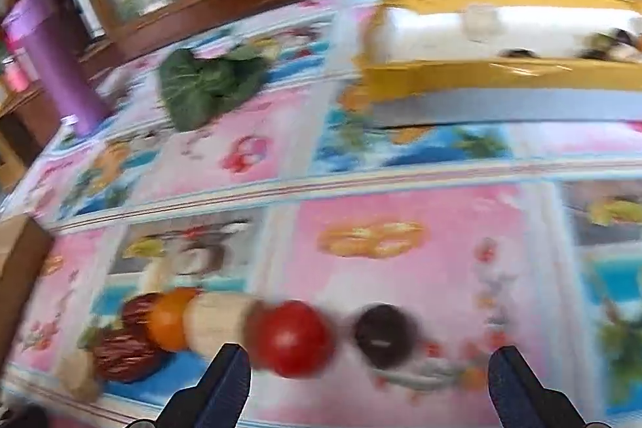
- Do you know how wide the tomato is?
- 0.033m.
- Report the depth value at the yellow box.
- 0.198m.
